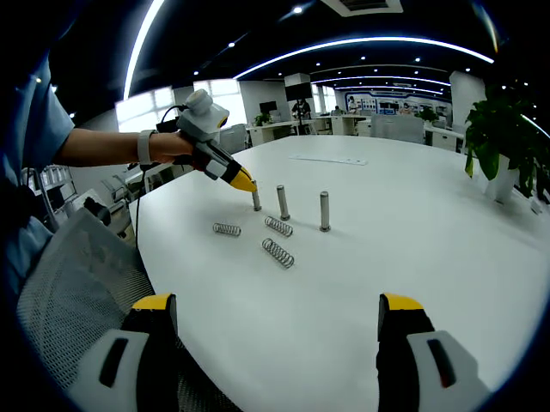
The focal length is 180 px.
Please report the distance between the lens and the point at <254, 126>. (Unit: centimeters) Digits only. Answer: 404.6
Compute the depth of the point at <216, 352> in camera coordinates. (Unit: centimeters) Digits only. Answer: 12.6
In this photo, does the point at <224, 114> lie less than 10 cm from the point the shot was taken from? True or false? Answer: false
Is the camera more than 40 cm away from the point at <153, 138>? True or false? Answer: false
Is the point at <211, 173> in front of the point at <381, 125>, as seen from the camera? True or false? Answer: true
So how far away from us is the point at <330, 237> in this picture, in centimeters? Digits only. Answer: 25.1
